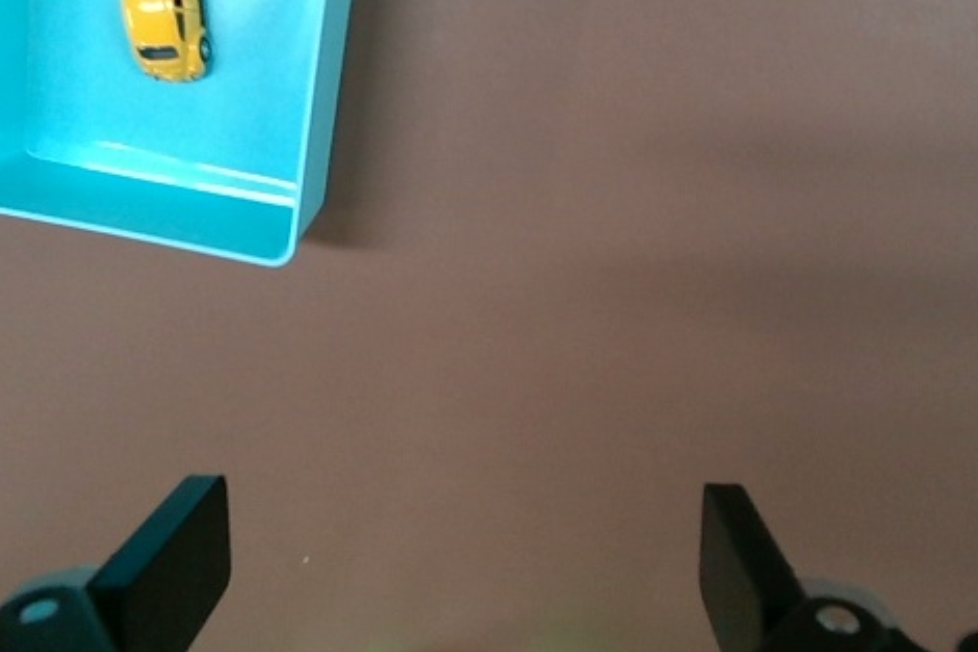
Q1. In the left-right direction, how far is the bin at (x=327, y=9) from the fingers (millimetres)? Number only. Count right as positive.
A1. -101

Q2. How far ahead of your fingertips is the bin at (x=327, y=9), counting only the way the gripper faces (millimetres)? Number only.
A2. 318

